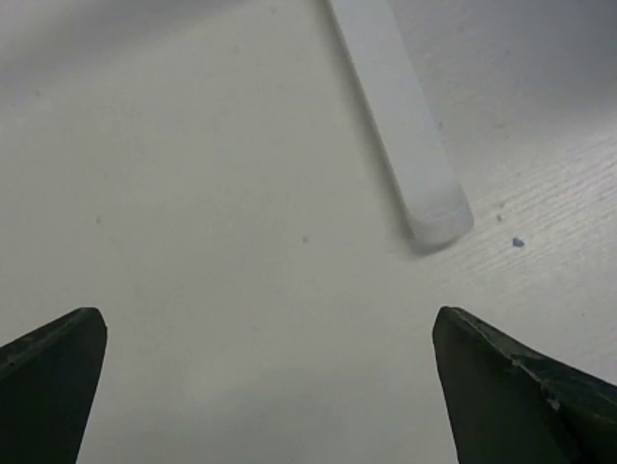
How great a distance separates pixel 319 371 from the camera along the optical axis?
0.967 feet

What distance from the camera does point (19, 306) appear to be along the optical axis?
328 mm

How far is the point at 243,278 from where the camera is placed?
12.16 inches

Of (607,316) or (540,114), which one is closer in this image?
(607,316)

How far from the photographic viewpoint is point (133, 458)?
0.993 ft

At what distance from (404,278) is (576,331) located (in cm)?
8.6

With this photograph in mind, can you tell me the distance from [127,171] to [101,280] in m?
0.064

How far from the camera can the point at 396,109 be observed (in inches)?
11.71

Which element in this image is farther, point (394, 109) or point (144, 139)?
point (144, 139)

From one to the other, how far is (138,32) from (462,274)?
0.235m

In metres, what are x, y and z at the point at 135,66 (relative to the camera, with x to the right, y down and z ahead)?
(-0.103, -0.098, 0.340)

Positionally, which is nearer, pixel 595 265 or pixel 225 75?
pixel 595 265

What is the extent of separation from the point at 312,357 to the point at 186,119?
15.2 cm

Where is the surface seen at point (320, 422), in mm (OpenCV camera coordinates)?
(6, 98, 290)

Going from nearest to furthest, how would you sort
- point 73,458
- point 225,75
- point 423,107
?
point 73,458
point 423,107
point 225,75

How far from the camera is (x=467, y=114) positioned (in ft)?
0.997

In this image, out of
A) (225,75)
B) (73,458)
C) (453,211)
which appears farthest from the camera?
(225,75)

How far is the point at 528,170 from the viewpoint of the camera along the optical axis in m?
0.294

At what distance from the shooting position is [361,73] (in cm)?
30.4

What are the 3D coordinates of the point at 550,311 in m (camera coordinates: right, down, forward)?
(0.119, 0.039, 0.282)

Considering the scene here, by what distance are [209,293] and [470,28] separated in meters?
0.199

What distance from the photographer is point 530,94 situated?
30.0cm

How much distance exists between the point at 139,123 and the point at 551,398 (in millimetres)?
297
